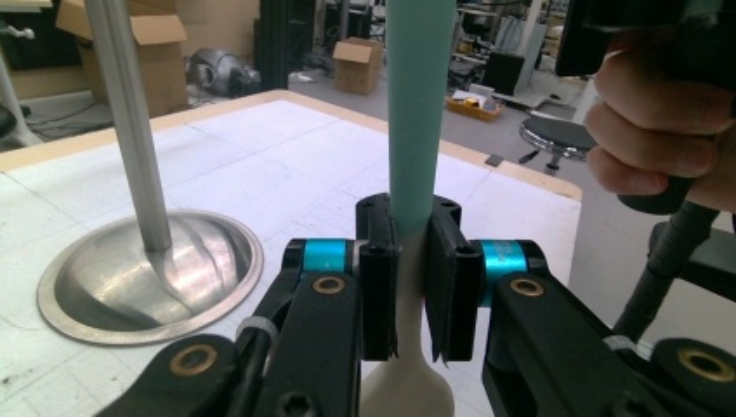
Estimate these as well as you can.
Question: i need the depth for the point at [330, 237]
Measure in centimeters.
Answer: About 34.8cm.

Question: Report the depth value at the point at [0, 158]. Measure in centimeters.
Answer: Roughly 38.5cm from the viewpoint.

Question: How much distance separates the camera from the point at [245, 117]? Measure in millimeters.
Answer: Roughly 568mm from the viewpoint.

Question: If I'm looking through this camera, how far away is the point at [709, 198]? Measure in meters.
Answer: Looks like 0.155m.

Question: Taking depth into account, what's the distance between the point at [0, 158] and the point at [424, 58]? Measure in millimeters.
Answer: Somewhere around 506mm.

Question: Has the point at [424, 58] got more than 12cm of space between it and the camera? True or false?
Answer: False.

